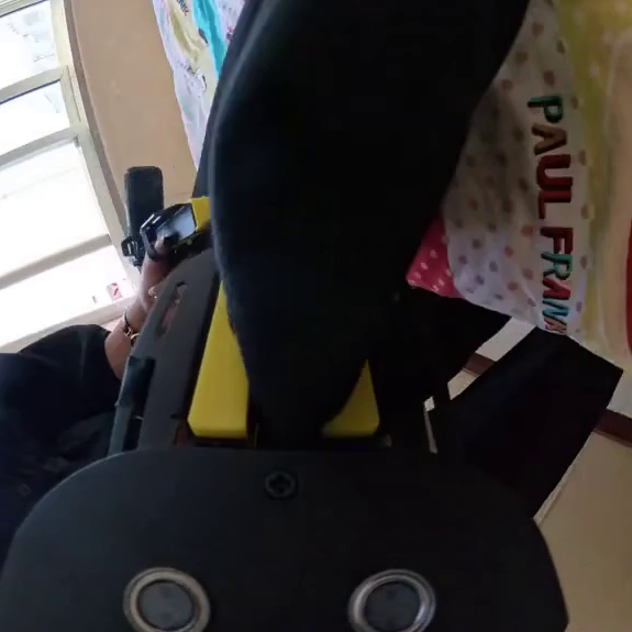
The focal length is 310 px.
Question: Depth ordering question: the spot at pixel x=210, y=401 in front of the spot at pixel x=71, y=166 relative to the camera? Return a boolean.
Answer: True

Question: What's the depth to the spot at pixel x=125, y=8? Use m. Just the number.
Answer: 0.68

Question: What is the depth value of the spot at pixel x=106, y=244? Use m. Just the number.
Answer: 1.22

